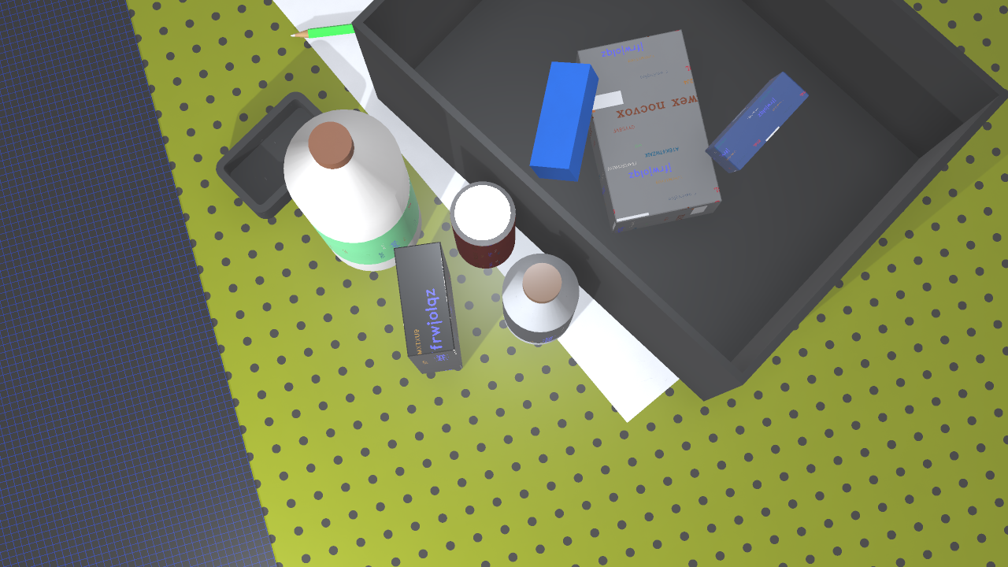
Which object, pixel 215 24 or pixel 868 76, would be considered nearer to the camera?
pixel 868 76

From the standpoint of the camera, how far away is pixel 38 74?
2.037 m

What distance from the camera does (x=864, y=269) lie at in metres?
1.300

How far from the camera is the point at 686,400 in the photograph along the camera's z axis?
4.218 feet

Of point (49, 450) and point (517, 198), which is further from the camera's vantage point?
point (49, 450)

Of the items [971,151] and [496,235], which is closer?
[496,235]

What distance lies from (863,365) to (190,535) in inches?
40.33

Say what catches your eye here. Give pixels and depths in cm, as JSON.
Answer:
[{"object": "block", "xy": [564, 121], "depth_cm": 122.8}, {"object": "box", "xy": [757, 123], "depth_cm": 118.4}]

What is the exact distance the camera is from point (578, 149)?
1232 mm

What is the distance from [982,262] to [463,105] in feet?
1.591

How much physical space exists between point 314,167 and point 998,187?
643 millimetres

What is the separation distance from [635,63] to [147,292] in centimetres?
96.7

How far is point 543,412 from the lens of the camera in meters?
1.285

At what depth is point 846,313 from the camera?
1.295 m

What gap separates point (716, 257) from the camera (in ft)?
4.263

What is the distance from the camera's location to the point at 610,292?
1193 mm

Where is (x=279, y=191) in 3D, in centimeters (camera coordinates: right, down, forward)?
(-19.7, -8.1, 128.0)

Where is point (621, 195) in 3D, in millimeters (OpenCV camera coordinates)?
(101, -75, 1249)
